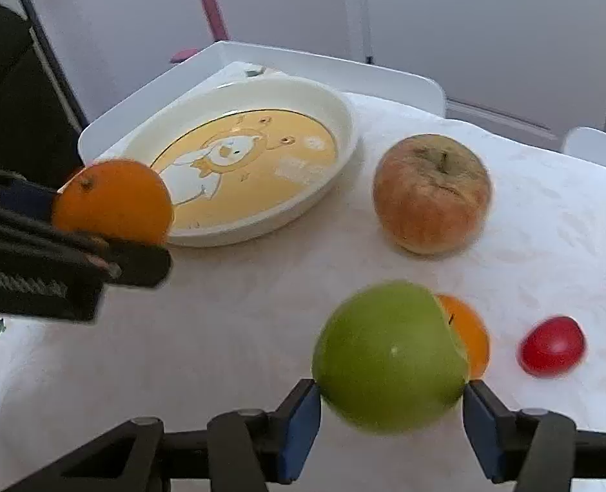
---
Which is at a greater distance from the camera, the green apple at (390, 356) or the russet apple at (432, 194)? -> russet apple
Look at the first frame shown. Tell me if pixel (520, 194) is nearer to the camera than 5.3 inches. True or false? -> false
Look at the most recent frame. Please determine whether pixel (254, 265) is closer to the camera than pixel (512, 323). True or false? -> false
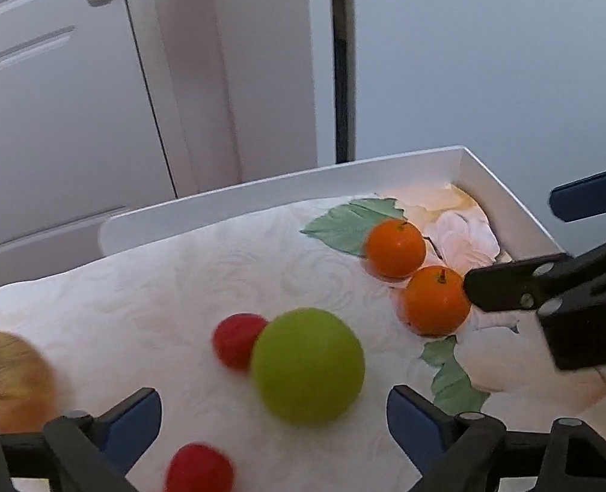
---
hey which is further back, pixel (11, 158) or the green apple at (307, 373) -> pixel (11, 158)
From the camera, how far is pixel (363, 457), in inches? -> 7.6
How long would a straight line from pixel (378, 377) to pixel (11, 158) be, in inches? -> 47.1
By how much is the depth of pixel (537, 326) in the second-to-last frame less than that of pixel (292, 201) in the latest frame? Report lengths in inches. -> 3.5
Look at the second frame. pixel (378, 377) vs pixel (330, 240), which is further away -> pixel (330, 240)
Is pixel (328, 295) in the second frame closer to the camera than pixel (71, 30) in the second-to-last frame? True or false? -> true
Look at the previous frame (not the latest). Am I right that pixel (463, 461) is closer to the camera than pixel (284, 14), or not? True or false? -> true
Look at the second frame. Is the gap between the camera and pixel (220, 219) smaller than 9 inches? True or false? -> false
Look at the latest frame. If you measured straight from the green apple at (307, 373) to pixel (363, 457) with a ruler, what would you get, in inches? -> 2.1
